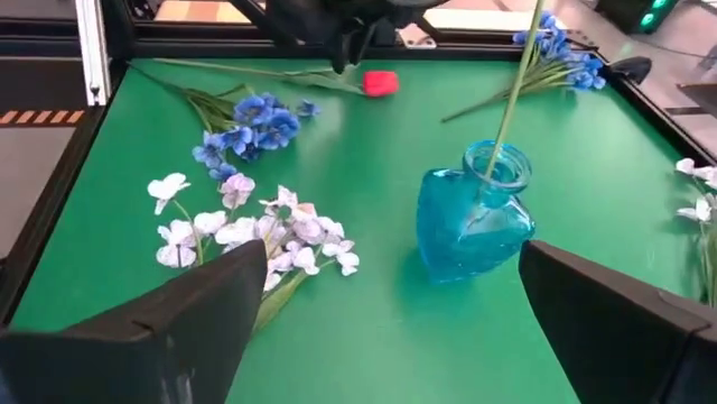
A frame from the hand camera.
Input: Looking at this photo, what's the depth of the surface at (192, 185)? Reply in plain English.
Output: The surface at (192, 185) lies at roughly 37.3cm from the camera.
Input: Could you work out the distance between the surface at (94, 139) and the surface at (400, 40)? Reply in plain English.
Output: Taking depth into account, the surface at (94, 139) and the surface at (400, 40) are 45.2cm apart.
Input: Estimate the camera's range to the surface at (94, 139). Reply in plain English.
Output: The surface at (94, 139) appears at a camera distance of 41.0cm.
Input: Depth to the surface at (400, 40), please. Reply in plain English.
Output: The surface at (400, 40) sits 58.7cm from the camera.
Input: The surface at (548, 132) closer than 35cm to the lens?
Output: No.
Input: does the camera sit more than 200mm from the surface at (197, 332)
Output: No.
